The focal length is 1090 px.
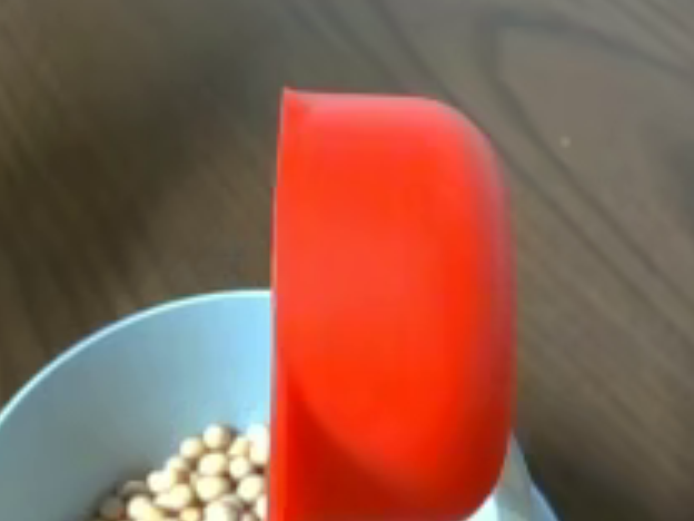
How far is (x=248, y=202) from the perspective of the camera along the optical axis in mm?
397

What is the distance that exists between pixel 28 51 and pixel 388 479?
0.411 meters

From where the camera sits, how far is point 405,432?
4.04 inches

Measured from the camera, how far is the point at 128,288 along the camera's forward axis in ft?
1.223

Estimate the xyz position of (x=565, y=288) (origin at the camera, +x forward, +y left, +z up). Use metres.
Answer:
(0.359, -0.070, -0.010)

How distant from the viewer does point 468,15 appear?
0.462 meters

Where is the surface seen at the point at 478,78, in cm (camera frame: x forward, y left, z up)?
(43.5, -5.0, 7.0)

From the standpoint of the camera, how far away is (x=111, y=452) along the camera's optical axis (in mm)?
256

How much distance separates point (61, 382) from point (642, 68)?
0.278 metres

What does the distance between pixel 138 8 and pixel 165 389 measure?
0.898 feet

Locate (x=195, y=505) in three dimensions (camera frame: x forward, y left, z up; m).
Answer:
(0.254, 0.037, -0.059)

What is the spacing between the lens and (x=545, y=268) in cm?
36.5

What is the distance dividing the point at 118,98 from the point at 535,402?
0.718 ft

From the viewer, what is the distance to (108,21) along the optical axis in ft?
1.582

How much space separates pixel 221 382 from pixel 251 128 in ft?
0.595

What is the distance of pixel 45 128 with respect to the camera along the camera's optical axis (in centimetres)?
43.5

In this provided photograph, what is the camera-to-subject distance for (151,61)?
18.07 inches

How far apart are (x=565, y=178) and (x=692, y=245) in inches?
2.00
